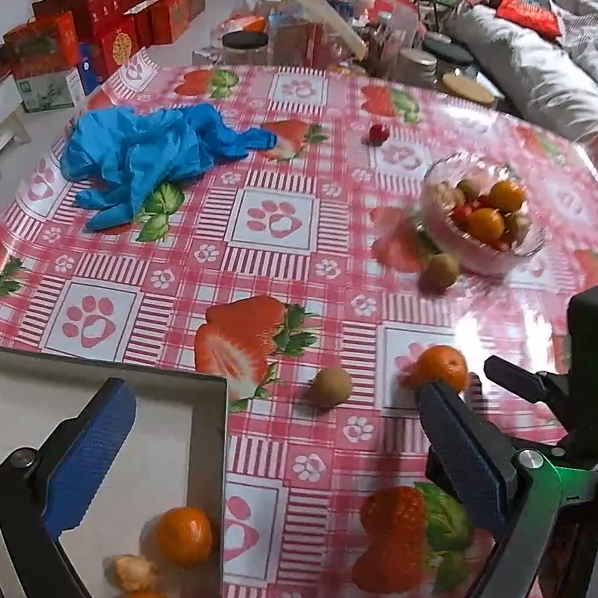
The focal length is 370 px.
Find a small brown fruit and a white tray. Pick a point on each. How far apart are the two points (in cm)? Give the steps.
Small brown fruit: at (330, 388), depth ≈ 21.4 cm
White tray: at (7, 398), depth ≈ 20.7 cm
Difference across the image ≈ 23.4 cm
Depth difference = 21.4 − 20.7 = 0.7 cm
Total distance = √(difference across the image² + depth difference²) = √(23.4² + 0.7²) = 23.4 cm
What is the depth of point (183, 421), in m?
0.21
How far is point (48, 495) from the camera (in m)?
0.06
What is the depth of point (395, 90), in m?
0.45
